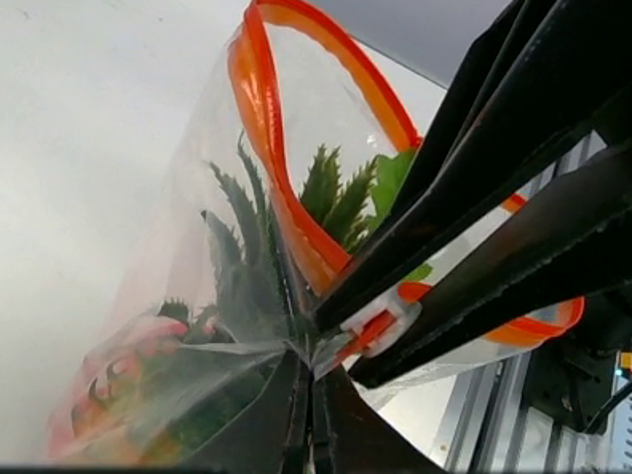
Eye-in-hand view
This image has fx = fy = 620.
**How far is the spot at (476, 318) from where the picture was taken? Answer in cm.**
~11 cm

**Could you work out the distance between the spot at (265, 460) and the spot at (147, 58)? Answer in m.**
~0.57 m

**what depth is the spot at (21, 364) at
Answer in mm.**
~383 mm

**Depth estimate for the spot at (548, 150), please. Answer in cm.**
~10 cm

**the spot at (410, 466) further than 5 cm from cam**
yep

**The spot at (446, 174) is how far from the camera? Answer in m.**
~0.10 m

